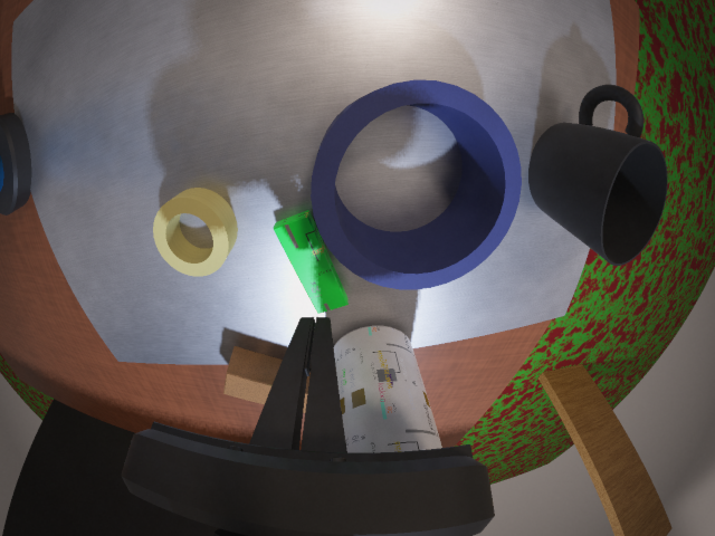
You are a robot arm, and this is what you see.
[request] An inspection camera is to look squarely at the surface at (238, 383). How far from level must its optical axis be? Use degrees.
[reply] 89
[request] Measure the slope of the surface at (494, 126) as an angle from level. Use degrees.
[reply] 0
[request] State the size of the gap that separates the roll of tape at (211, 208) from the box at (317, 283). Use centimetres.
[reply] 2.4
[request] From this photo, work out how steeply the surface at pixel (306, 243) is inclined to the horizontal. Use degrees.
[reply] 0
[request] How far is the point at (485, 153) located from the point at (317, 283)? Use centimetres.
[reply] 12.1
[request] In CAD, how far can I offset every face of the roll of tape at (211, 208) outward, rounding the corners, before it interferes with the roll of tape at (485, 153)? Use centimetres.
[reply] 5.3
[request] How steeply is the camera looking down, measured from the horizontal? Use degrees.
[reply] 58
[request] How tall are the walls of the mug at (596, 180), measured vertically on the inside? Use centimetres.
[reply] 6.5
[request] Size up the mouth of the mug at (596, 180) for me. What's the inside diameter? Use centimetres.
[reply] 7.2
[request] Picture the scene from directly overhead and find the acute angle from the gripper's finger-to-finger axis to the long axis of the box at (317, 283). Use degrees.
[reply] 73
